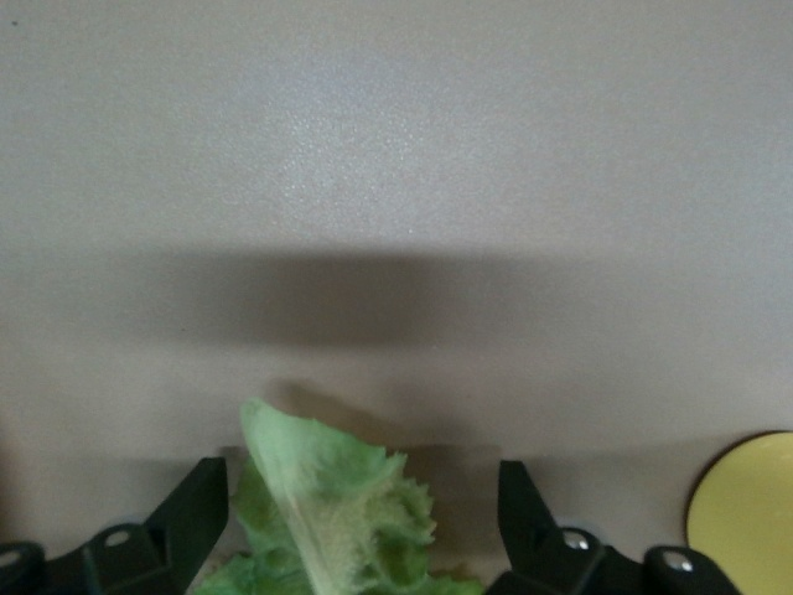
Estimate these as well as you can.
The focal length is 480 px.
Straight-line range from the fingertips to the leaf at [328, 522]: 34 millimetres.
